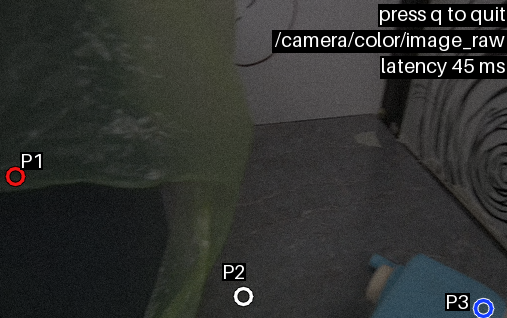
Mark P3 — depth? 0.147 m
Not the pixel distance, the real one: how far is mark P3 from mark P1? 0.203 m
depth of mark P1 0.110 m
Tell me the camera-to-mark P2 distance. 0.236 m
